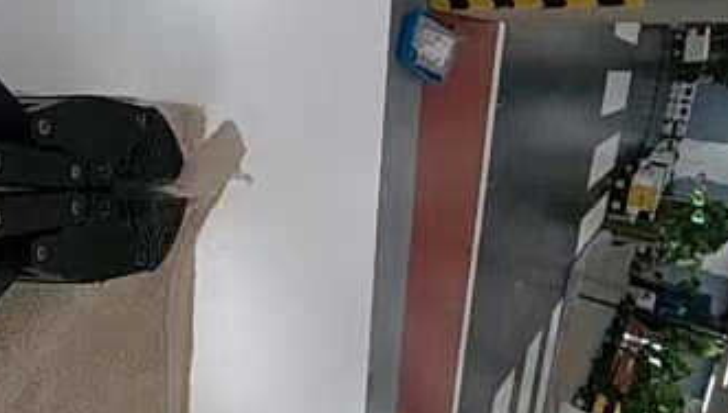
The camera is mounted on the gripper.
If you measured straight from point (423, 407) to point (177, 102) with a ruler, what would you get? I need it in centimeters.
309
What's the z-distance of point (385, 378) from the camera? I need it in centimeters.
251
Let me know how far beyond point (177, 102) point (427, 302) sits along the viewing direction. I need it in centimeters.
246
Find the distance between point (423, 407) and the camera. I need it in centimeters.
302
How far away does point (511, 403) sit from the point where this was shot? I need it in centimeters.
493
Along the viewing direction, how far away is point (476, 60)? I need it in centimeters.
258
